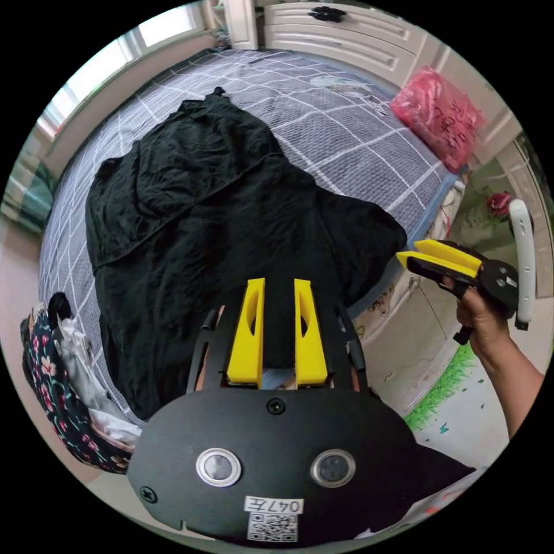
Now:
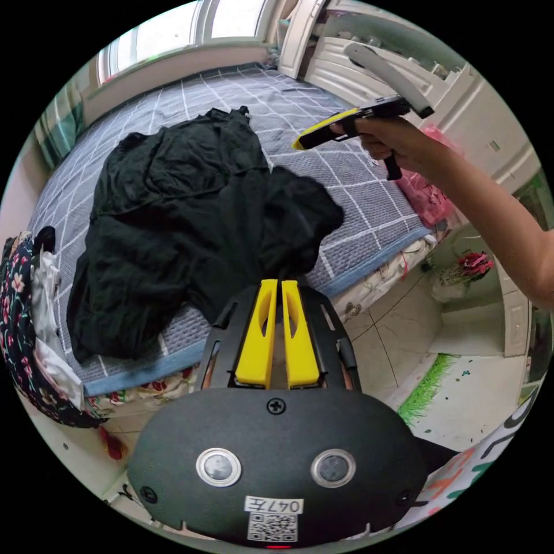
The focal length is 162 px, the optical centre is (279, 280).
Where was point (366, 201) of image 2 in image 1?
[394, 157]
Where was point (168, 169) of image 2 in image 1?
[157, 183]
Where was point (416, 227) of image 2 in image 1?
[445, 175]
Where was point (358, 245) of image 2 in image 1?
[404, 210]
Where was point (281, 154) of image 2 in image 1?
[285, 124]
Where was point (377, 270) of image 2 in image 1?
[427, 234]
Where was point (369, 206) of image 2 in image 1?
[398, 161]
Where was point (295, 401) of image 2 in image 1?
on the gripper
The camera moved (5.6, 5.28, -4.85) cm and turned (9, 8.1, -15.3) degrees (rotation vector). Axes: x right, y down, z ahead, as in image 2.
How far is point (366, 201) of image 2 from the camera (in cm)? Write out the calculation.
Match in image 1: (394, 157)
Lens distortion: too large to triangulate
Depth by eye ≈ 41.4 cm
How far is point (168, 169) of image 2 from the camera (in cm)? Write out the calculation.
Match in image 1: (157, 183)
Lens distortion: too large to triangulate
Depth by eye ≈ 30.5 cm
